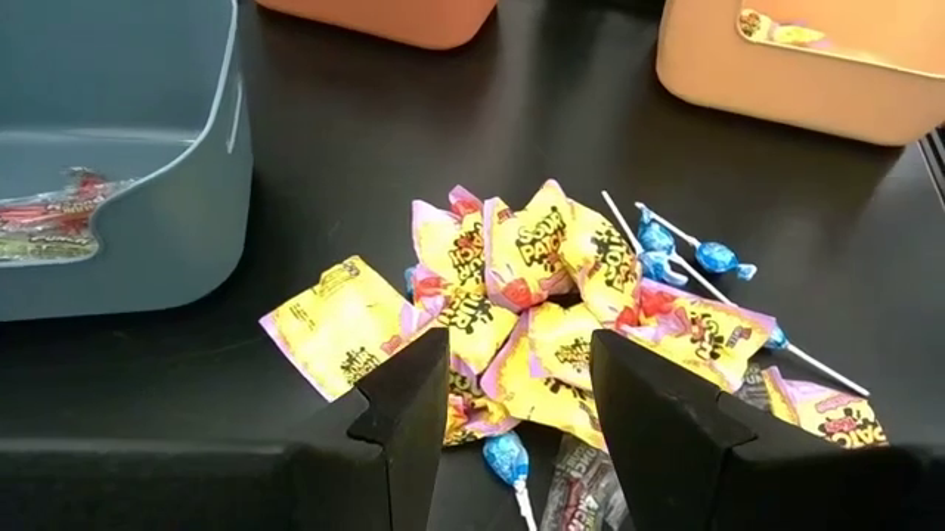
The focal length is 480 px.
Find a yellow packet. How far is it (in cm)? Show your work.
Location: (346, 323)
Endpoints: (293, 363), (392, 286)
Span in pixels = √((392 - 293)² + (363 - 286)²) = 125 px
Actual span ≈ 7.1 cm
Depth = focal length · actual span / span in pixels = 480 · 7.1 / 125 = 27.3 cm
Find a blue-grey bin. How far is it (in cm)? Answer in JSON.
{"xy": [123, 102], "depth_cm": 33.4}
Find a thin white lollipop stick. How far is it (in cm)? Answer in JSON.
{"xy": [690, 241], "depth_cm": 34.9}
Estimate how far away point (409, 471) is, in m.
0.070
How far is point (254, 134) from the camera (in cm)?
38.2
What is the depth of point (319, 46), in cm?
46.0
